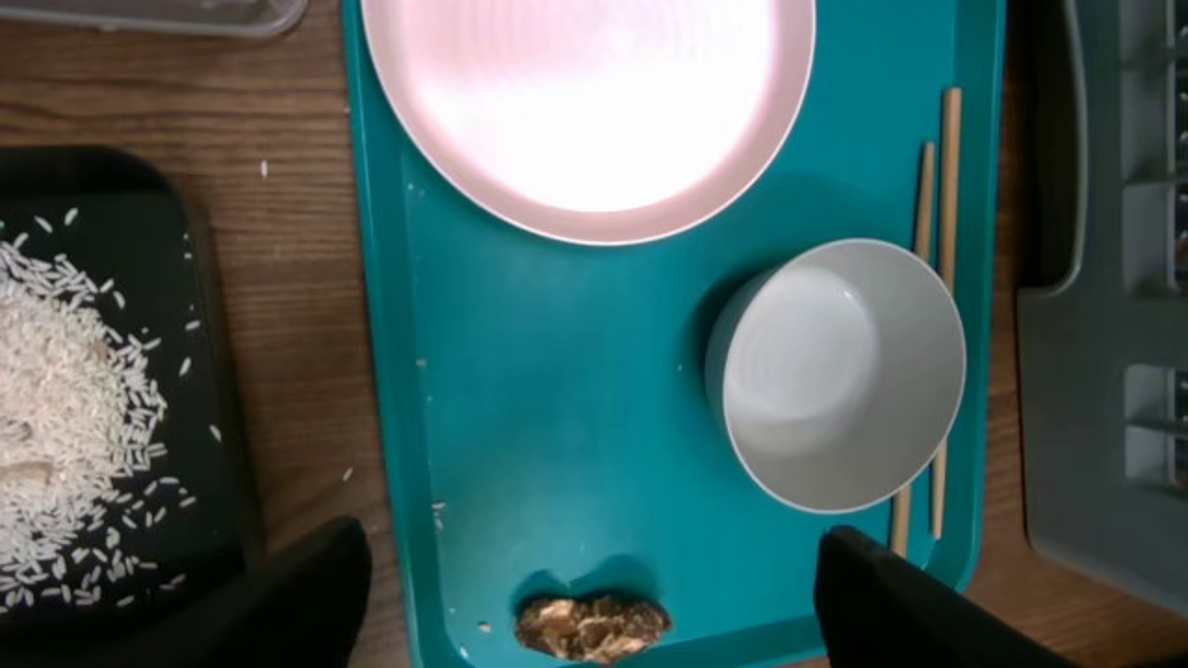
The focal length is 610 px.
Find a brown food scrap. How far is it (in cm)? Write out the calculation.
Location: (604, 629)
Endpoints: (516, 629), (667, 629)
Apparent size = 667 - 516 = 151 px
Actual size ≈ 7.0 cm
Distance from the camera = focal length · actual size / apparent size = 610 · 7.0 / 151 = 28.3 cm
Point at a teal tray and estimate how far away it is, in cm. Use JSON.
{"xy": [554, 435], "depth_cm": 27.9}
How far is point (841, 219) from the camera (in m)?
0.299
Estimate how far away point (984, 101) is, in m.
0.298
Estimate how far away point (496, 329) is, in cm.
26.6
